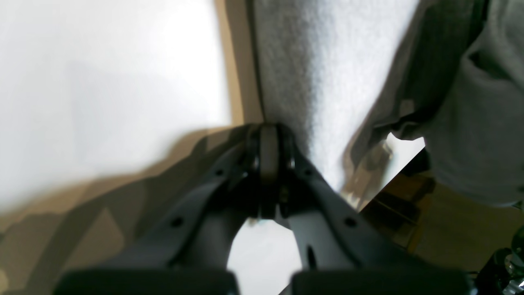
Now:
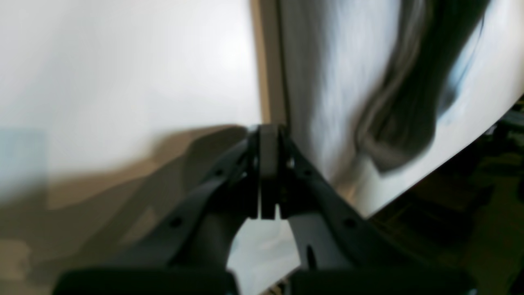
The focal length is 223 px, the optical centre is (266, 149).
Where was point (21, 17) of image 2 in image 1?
out of view
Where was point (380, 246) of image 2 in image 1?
on the gripper
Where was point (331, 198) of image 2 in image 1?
on the gripper
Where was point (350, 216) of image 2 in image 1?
on the gripper
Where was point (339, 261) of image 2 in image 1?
on the gripper
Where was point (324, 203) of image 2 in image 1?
on the gripper
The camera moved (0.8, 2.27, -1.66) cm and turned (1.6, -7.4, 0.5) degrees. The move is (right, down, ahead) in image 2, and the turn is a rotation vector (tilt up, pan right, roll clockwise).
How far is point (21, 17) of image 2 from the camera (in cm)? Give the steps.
Same point in image 1: out of view, so can't triangulate
Depth ≈ 6.6 cm
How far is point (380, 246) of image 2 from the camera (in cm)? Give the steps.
Same point in image 1: it moves with the camera, so can't triangulate
Depth ≈ 5.6 cm
